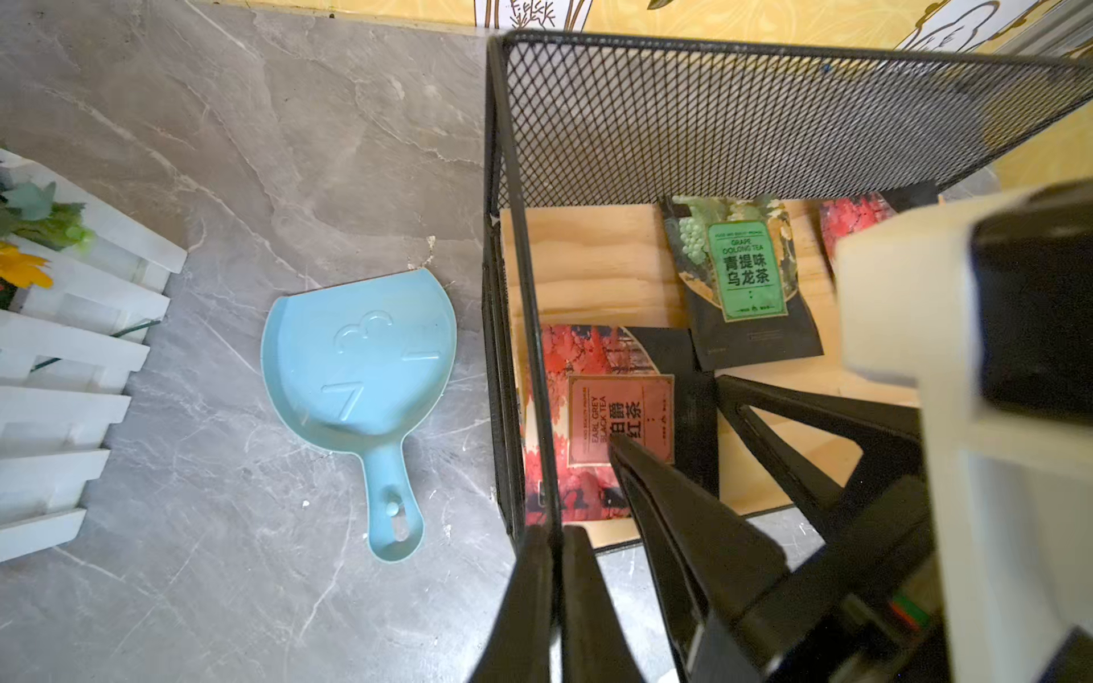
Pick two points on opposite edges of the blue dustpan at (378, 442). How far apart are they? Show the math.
Actual size: about 20.6 cm
Opposite edges: (346, 284), (403, 559)
Size in pixels = sqrt((403 - 346)^2 + (559 - 284)^2) = 281 px
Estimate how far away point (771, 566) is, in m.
0.090
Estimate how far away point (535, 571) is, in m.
0.077
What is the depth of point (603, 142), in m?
0.156
